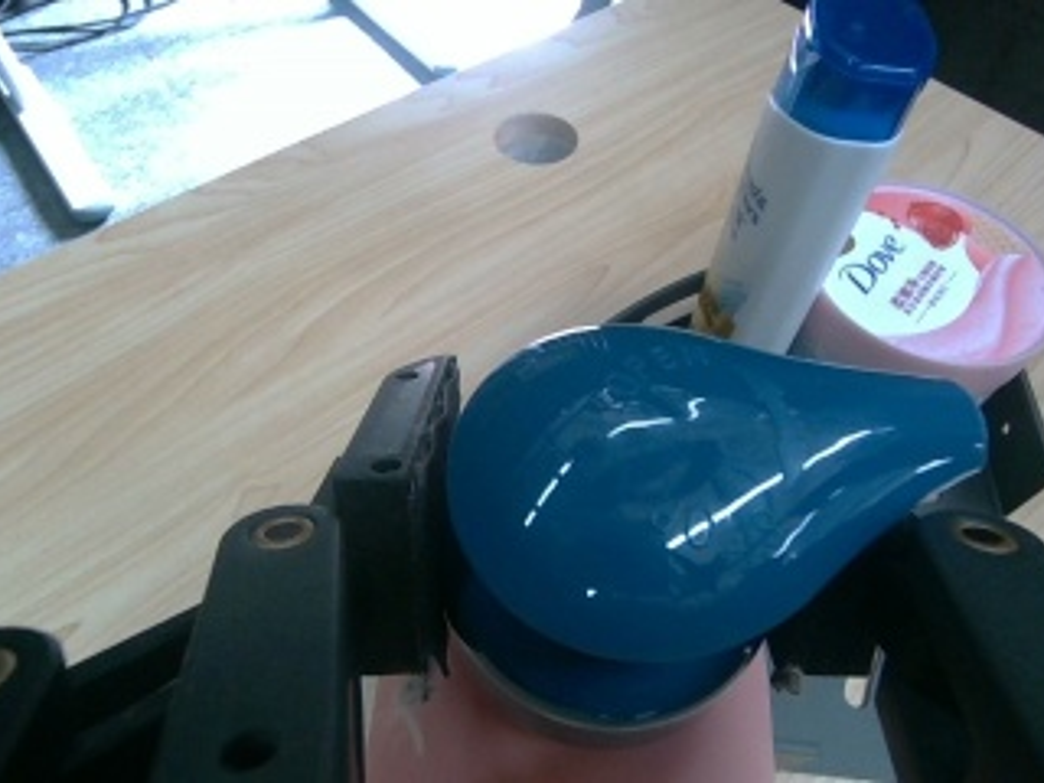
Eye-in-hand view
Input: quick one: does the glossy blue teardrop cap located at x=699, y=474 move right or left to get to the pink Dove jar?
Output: Right
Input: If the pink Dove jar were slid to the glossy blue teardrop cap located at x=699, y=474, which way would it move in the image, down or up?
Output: Down
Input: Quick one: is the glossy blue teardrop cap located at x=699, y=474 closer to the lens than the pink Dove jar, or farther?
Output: Closer
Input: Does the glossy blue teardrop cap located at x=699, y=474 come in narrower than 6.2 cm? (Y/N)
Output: Y
